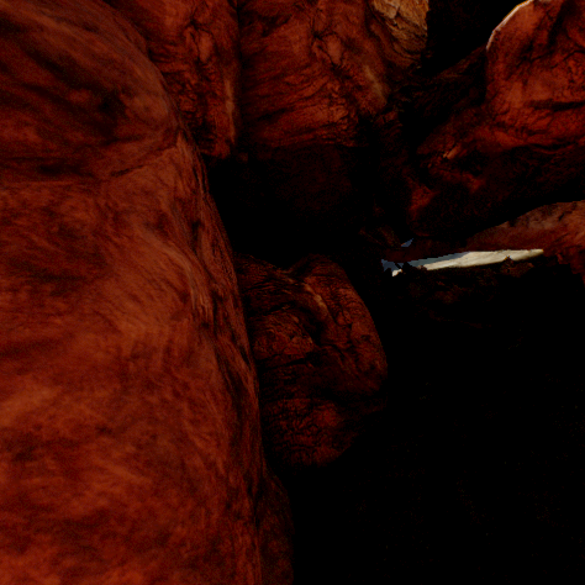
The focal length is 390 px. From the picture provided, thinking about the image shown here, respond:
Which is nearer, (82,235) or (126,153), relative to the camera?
(82,235)

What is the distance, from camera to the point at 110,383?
7146mm

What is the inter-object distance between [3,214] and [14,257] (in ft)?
3.18

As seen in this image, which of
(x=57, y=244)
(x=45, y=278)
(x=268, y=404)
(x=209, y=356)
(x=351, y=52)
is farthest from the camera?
(x=351, y=52)

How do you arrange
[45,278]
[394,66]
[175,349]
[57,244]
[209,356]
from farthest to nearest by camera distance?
1. [394,66]
2. [209,356]
3. [175,349]
4. [57,244]
5. [45,278]

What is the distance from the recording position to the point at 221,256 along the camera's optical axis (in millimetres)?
12661

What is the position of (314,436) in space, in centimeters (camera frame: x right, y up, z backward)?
(70, -450, -1296)

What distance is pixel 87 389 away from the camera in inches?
270

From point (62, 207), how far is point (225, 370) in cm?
489

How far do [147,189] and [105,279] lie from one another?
297cm

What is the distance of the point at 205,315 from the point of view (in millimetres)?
9501

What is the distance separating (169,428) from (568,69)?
11.6 m

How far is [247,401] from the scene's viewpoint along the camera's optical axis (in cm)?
1042

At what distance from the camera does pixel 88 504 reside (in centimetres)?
622

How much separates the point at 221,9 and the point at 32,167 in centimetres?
1051

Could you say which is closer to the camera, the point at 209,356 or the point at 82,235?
the point at 82,235

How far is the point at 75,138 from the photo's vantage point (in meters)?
8.42

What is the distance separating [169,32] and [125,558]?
578 inches

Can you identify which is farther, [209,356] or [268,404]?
[268,404]

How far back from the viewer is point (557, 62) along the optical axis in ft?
28.3

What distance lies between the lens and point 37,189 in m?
7.55

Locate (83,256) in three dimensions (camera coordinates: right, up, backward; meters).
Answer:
(-3.89, 0.71, -7.41)

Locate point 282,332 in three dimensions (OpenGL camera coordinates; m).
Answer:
(-0.36, -1.37, -14.24)
